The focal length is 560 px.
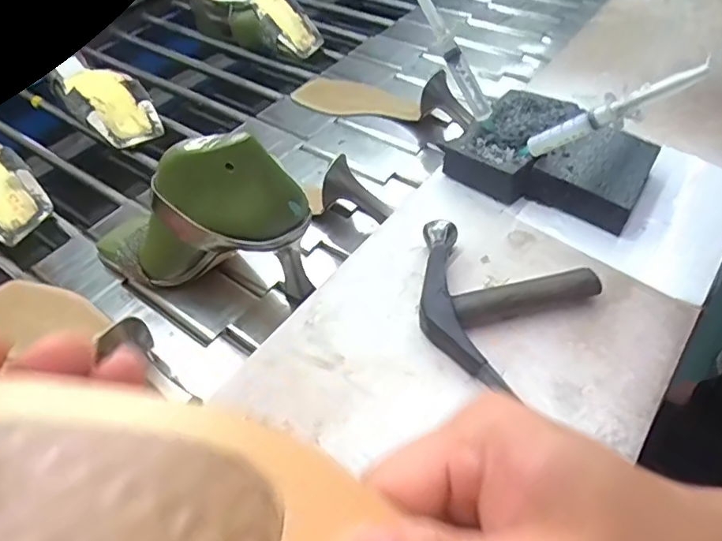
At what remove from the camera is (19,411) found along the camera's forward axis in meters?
0.15

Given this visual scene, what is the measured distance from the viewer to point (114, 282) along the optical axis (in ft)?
1.80

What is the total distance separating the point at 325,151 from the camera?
0.67 m

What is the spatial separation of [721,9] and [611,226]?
1.373 ft

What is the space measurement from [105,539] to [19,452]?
1.25 inches

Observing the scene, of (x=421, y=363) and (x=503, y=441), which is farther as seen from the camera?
(x=421, y=363)

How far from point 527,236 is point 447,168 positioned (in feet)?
0.33

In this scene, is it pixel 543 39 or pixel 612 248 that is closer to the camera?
pixel 612 248

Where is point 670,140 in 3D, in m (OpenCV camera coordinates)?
(0.294, -0.123, 0.524)

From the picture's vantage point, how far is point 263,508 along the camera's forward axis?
0.518ft

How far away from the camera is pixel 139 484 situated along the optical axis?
0.15 meters

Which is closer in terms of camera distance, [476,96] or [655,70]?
[476,96]

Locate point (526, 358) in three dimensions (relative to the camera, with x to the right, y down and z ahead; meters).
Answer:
(0.114, 0.060, 0.385)

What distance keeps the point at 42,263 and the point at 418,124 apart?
0.45m

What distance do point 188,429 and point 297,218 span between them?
0.941ft

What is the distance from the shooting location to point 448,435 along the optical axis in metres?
0.18

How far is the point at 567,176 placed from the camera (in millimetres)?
464

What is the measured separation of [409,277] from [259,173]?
0.466 ft

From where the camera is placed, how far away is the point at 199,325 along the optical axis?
0.51 meters

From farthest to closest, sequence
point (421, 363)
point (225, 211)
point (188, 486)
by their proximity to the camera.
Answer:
point (225, 211) → point (421, 363) → point (188, 486)

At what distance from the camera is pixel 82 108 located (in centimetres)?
67.8

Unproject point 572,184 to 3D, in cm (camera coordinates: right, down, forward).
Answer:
(17.5, -7.1, 46.0)

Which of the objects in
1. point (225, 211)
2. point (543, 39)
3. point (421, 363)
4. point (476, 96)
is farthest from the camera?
point (543, 39)
